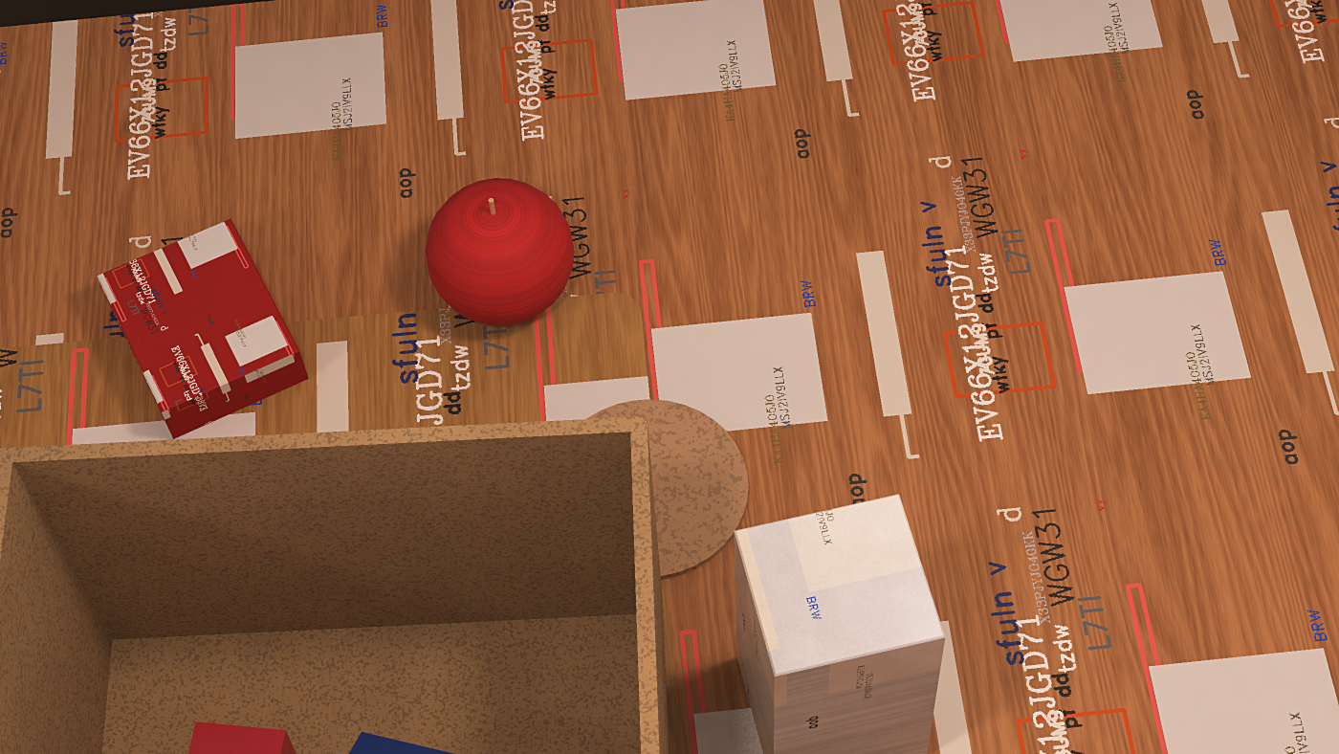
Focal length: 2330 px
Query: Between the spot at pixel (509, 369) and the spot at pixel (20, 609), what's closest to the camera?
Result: spot at pixel (20, 609)
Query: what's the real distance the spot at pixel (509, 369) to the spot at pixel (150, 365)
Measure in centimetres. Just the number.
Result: 17.2
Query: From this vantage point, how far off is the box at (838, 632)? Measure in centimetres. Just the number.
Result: 92.5
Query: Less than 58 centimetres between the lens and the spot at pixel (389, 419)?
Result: No
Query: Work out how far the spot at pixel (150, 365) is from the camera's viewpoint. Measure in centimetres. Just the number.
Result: 111.7
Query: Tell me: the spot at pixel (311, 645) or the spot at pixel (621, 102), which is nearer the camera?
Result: spot at pixel (311, 645)
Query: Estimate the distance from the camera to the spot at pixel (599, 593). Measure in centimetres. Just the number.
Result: 104.7
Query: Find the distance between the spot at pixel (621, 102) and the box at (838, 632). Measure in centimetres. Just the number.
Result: 39.9
